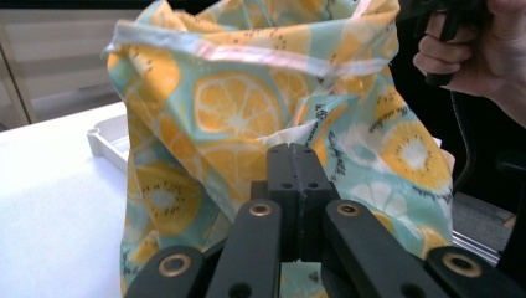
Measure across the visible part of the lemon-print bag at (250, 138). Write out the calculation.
Real span ≈ 18.5 cm
Edges: (131, 147), (423, 127)
Apparent span = √((423 - 131)² + (147 - 127)²) = 293 px
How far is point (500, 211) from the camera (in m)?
1.50
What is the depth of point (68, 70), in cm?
136.5
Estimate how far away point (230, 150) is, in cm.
11.7
